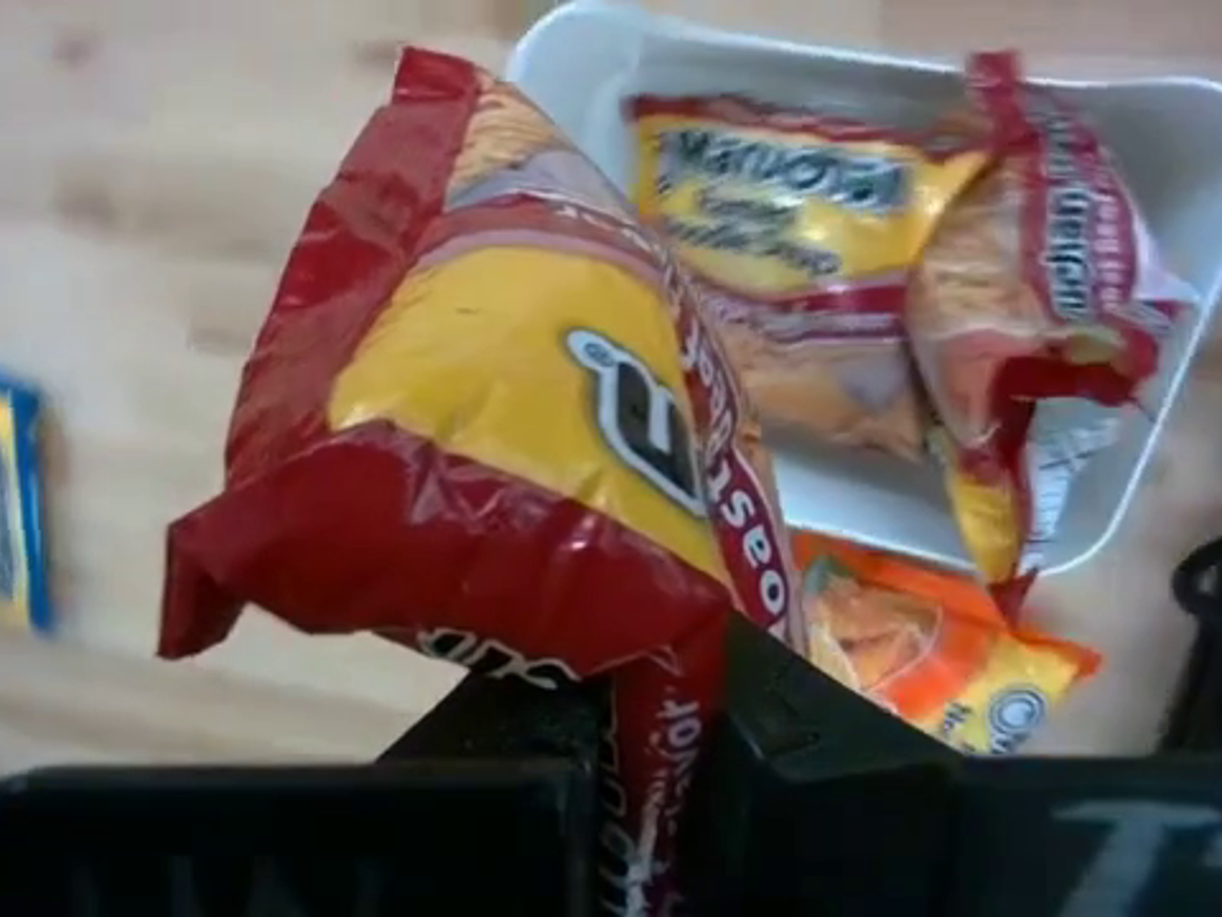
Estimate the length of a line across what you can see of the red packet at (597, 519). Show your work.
True span ≈ 7.6 cm
Edge pixels: (263, 328), (796, 632)
Span in the image = sqrt((796 - 263)^2 + (632 - 328)^2) = 614 px
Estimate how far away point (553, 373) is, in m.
0.076
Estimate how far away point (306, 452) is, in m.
0.066
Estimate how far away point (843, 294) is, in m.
0.227
